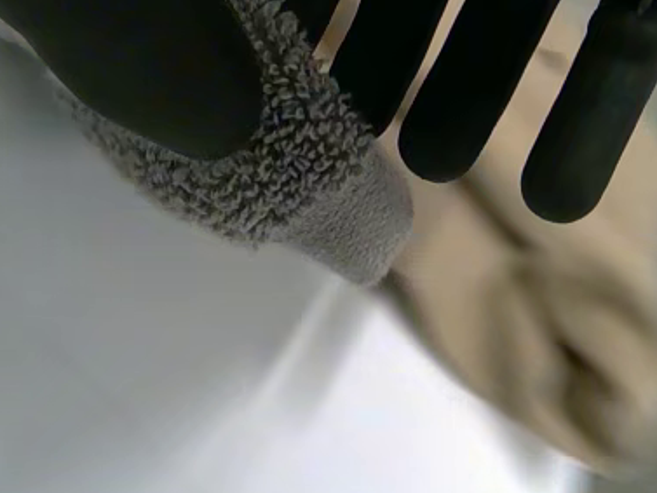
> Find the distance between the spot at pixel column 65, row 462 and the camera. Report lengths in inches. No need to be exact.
Close to 6 in.
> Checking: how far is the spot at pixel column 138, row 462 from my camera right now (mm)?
Its depth is about 157 mm.
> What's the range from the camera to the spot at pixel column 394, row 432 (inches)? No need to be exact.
Looks like 9 in.
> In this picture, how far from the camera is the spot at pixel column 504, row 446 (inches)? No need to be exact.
Its depth is about 10 in.
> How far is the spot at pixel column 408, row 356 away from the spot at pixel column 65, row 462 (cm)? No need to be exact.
Looks like 12 cm.
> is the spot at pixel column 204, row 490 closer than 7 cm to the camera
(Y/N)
N.
